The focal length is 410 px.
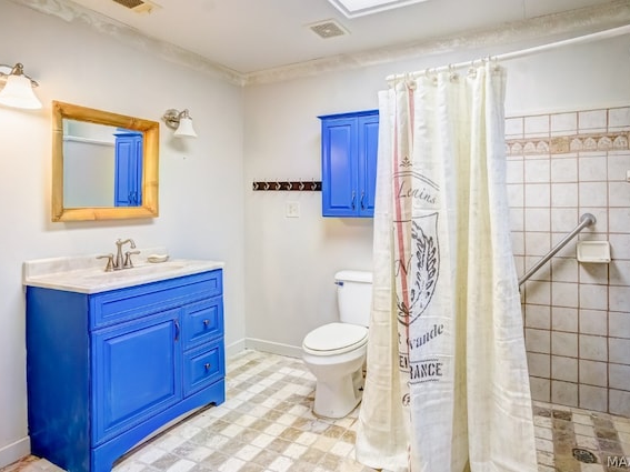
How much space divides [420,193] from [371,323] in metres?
0.62

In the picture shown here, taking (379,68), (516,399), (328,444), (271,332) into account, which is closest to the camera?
(516,399)

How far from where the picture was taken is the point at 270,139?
3.28 meters

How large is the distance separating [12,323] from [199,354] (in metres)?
0.91

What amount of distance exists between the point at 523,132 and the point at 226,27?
1.88 meters

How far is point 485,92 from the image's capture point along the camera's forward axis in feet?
5.28

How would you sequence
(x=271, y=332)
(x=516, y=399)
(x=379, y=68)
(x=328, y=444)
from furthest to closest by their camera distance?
(x=271, y=332) > (x=379, y=68) > (x=328, y=444) > (x=516, y=399)

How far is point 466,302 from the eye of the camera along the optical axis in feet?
5.57

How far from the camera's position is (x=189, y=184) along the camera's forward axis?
2.93 metres

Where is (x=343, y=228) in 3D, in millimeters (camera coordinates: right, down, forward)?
(214, -57, 2988)

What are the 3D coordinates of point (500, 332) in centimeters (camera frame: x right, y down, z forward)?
(71, 37, 155)

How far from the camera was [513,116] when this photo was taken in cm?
241

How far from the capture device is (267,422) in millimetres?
2291

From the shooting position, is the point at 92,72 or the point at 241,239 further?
the point at 241,239

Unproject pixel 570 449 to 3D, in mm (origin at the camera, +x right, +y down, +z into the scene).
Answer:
(1238, 1033, 1941)

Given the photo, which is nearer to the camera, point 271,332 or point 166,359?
point 166,359

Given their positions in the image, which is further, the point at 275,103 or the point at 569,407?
the point at 275,103

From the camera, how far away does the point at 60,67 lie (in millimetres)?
2165

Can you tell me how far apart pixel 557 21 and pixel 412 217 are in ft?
5.35

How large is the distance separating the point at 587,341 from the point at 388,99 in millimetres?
1792

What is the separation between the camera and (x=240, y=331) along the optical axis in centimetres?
342

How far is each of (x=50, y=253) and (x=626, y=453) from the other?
299cm

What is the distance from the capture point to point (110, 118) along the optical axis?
2382 mm
